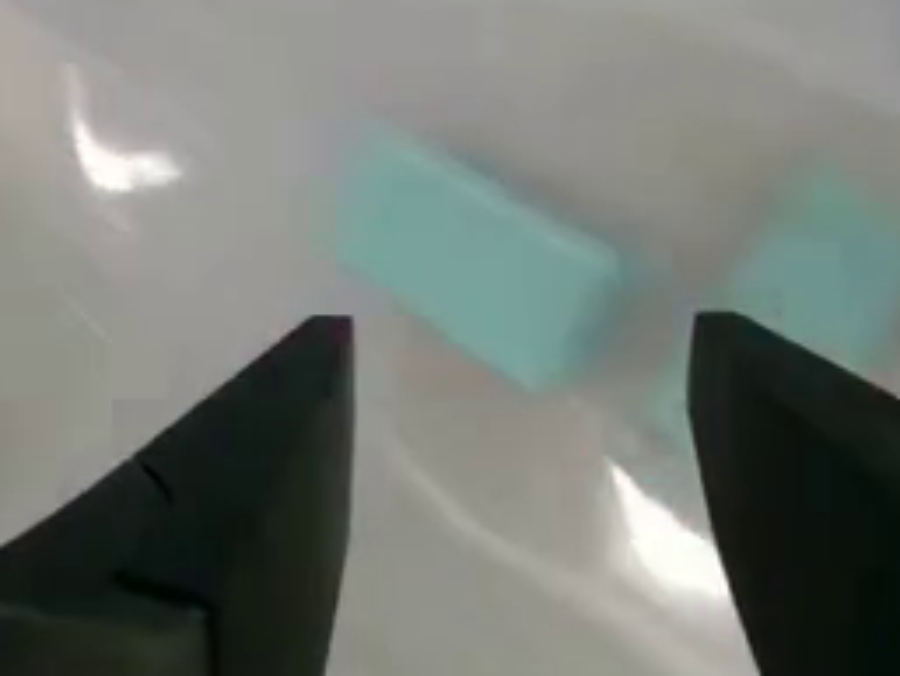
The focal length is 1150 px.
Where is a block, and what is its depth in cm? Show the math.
Position in the image: (492, 271)
Endpoints: (341, 190), (601, 335)
Span in the image = √((601 - 341)² + (335 - 190)²) = 298 px
Actual span ≈ 6.4 cm
Distance = focal length · actual span / span in the image = 1150 · 6.4 / 298 = 24.7 cm
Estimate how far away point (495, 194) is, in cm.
23.8
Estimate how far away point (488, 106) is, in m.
0.28
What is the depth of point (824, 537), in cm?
8.2
